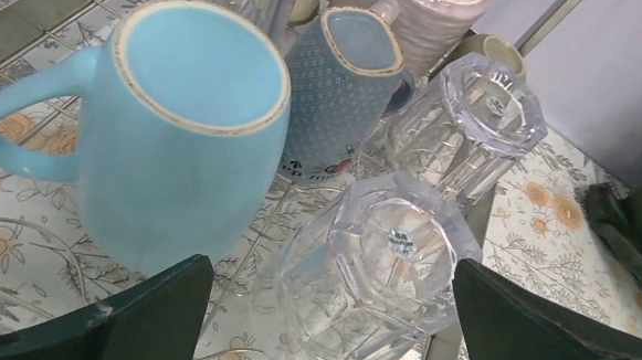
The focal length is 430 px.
<question>If the grey-blue mug at (349, 76) and the light blue mug at (185, 93) swapped places, would the grey-blue mug at (349, 76) end up farther right in the picture?</question>
<answer>no</answer>
<question>Suppose the light blue mug at (185, 93) were placed in the grey-blue mug at (349, 76)'s spot. Would it appear smaller in the camera image than it does now?</question>
<answer>yes</answer>
<question>If the light blue mug at (185, 93) were perfectly sharp in this shot, would any blur on the grey-blue mug at (349, 76) come from it being behind the focus or in front of the focus?</question>
<answer>behind the focus</answer>
<question>Approaching the grey-blue mug at (349, 76) to sweep it apart from the light blue mug at (185, 93): come at it from the right or left, in camera terms?</question>
<answer>left</answer>
